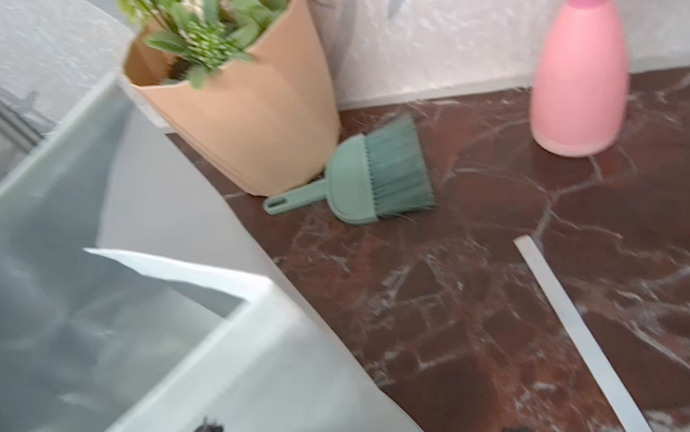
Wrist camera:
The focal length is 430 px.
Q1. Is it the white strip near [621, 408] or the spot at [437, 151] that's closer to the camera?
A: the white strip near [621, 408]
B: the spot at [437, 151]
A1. A

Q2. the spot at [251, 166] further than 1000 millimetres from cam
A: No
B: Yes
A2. A

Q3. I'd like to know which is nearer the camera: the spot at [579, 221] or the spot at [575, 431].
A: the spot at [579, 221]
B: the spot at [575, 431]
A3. B

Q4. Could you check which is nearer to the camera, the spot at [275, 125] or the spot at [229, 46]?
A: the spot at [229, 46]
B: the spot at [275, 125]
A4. A

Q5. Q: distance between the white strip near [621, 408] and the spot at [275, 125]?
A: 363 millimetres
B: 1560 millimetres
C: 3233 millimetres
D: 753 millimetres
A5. A

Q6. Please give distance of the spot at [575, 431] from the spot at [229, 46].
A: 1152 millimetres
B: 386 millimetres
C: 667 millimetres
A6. B

